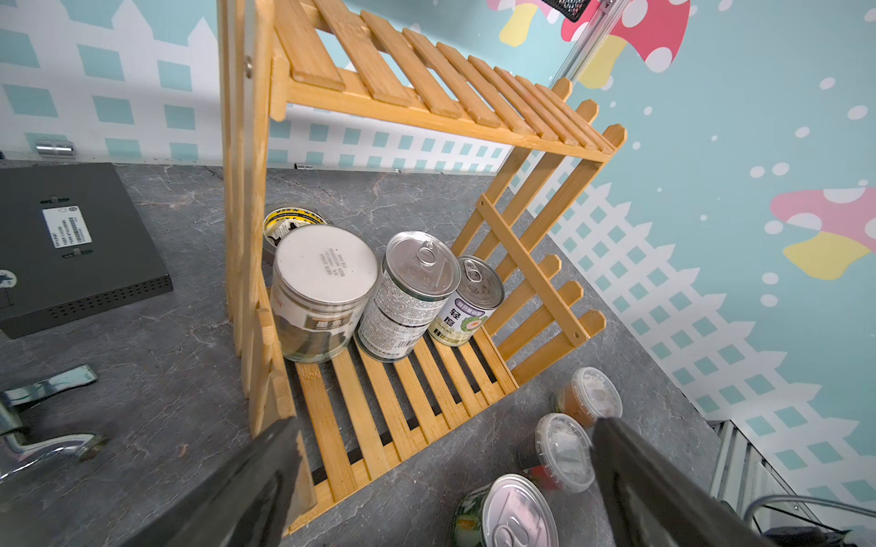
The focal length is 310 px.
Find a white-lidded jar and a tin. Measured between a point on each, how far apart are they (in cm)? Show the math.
White-lidded jar: at (326, 266), depth ≈ 25.7 cm
Tin: at (476, 299), depth ≈ 34.6 cm
Gap across the image ≈ 14.0 cm
Depth gap = 34.6 − 25.7 = 8.9 cm
Total distance = √(gap across the image² + depth gap²) = √(14.0² + 8.9²) = 16.6 cm
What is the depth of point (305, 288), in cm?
23.5
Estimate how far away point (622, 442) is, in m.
0.080
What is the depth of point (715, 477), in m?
0.488
